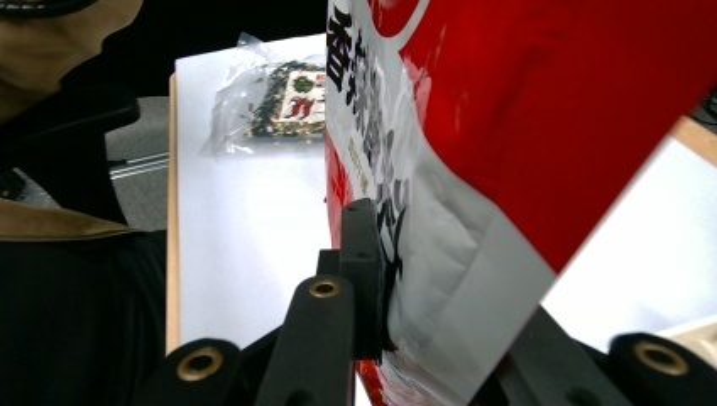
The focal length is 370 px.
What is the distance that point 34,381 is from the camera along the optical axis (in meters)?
0.255

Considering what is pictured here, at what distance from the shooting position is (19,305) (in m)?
0.283

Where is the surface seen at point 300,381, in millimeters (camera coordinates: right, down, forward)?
(-8, 24, 49)

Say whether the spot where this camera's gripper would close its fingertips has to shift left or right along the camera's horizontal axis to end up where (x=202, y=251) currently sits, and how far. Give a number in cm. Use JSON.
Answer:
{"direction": "left", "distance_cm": 14.3}

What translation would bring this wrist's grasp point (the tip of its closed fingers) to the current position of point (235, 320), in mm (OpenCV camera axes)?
(-99, 81, 159)

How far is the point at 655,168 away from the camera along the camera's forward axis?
358 millimetres

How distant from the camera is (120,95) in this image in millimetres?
431

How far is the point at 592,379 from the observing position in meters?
0.052

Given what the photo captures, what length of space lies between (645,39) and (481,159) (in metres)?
0.019

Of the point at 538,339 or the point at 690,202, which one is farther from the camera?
the point at 690,202

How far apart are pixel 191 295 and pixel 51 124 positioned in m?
0.278

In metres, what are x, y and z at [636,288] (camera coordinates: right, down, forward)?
(0.211, 0.065, 0.276)

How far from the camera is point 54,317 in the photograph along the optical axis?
28.9 centimetres

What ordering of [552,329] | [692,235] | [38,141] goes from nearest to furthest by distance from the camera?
[552,329] → [692,235] → [38,141]

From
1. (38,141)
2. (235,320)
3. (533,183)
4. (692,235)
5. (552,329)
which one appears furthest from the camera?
(38,141)

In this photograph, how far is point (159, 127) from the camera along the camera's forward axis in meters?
1.540

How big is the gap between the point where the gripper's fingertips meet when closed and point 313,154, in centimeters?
28.6

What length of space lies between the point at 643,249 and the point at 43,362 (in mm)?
468

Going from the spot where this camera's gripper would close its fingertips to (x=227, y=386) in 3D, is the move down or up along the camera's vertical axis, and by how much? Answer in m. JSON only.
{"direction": "down", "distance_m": 0.020}

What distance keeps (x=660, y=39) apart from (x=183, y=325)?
0.998 feet

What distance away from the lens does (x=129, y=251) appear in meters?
0.404

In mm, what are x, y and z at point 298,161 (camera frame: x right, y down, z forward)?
(-62, -43, 382)

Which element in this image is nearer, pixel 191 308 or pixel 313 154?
pixel 191 308

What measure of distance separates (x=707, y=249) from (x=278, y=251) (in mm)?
351

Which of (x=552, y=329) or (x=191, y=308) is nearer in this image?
(x=552, y=329)

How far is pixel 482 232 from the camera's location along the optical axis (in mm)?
47

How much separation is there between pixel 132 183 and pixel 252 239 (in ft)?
4.094
